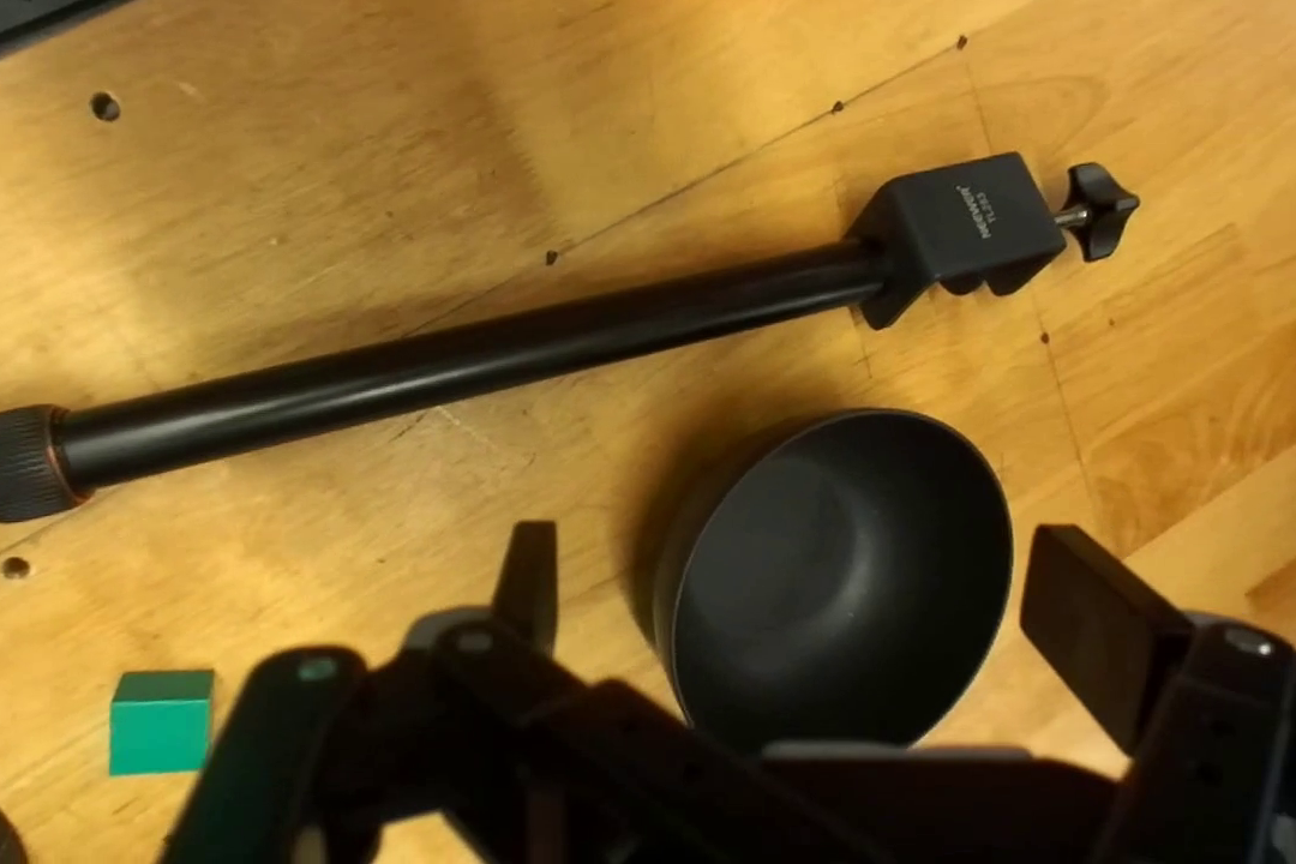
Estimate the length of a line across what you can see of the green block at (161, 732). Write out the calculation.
Real span ≈ 3.9 cm
Opposite edges: (161, 671), (161, 773)
Span in the image = 773 - 671 = 102 px
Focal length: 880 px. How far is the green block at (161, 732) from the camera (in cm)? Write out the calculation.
Depth = focal length × real span / span in the image = 880 × 3.9 / 102 = 33.6 cm
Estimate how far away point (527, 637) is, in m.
0.124
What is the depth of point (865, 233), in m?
0.375
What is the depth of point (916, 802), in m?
0.089
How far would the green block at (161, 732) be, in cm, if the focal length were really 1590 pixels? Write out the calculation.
Depth = focal length × real span / span in the image = 1590 × 3.9 / 102 = 60.8 cm
